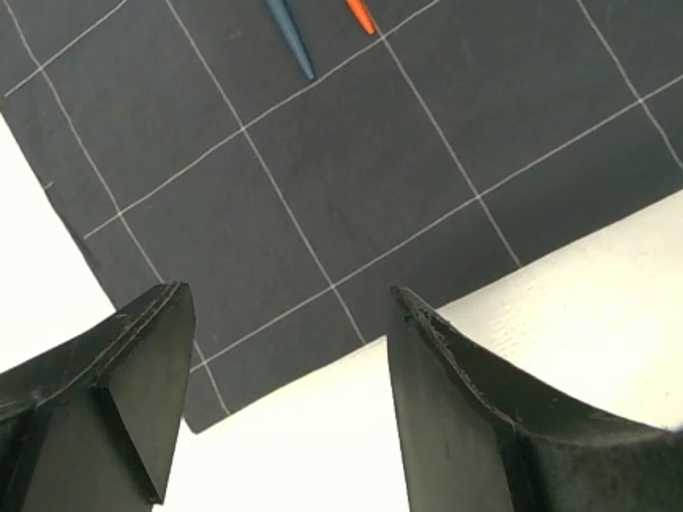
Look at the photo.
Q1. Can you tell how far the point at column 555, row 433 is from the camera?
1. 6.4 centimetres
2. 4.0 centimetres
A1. 1. 6.4 centimetres

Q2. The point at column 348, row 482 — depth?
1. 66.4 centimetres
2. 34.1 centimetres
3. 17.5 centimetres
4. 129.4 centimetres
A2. 2. 34.1 centimetres

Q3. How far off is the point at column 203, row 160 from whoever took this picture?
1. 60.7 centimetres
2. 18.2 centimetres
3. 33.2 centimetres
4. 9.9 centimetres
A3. 3. 33.2 centimetres

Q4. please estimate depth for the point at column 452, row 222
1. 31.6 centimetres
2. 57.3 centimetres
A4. 1. 31.6 centimetres

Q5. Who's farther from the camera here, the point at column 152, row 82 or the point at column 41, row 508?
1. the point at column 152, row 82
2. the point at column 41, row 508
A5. 1. the point at column 152, row 82

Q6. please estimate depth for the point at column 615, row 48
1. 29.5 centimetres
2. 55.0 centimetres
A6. 1. 29.5 centimetres

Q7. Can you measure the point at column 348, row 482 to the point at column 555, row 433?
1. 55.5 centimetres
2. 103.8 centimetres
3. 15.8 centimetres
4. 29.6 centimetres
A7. 4. 29.6 centimetres

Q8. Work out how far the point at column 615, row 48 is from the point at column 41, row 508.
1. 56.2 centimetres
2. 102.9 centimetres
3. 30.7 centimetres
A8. 3. 30.7 centimetres

